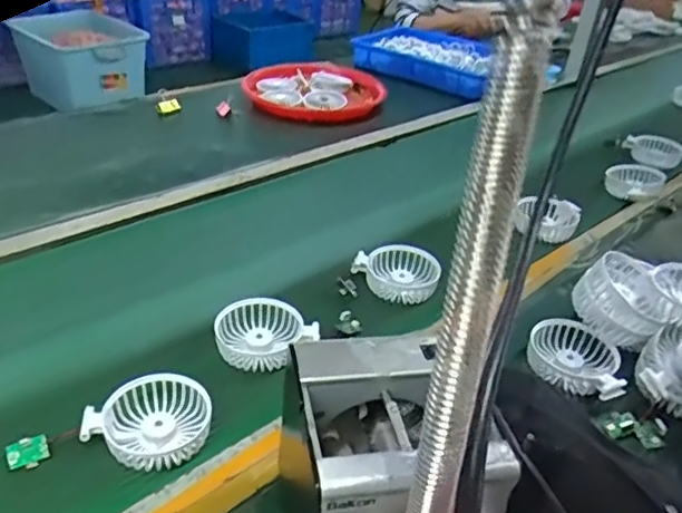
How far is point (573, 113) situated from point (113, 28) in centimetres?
165.6

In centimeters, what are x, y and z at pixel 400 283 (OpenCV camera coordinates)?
(6.9, 3.1, 71.9)

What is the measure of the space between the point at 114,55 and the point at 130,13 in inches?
13.67

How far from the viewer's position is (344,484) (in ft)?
1.126

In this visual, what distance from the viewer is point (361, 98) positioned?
3.838ft

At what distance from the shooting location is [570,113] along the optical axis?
1.391m

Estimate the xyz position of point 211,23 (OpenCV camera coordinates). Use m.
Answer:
(-0.561, -1.005, 2.697)

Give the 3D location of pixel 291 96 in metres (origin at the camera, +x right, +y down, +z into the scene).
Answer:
(-0.091, -0.294, 1.147)

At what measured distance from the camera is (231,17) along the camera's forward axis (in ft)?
8.854

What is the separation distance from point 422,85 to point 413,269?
0.609 meters

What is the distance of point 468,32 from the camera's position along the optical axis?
1417 millimetres

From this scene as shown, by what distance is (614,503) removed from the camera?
1.479ft

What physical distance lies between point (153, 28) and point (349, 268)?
2.239 meters

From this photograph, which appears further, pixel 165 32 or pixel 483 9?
pixel 165 32

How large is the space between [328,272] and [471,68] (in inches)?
25.37

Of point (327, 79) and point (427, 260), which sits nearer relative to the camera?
point (427, 260)

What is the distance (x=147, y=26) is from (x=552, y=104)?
183.1 centimetres

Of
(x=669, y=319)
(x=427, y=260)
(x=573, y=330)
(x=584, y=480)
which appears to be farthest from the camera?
(x=427, y=260)

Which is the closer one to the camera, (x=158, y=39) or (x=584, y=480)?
(x=584, y=480)

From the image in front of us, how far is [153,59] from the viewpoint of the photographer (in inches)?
106.06

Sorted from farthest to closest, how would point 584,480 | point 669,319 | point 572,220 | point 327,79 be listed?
point 327,79, point 572,220, point 669,319, point 584,480

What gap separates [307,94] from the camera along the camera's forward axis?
3.795 feet

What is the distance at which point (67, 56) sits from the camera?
2.235 m
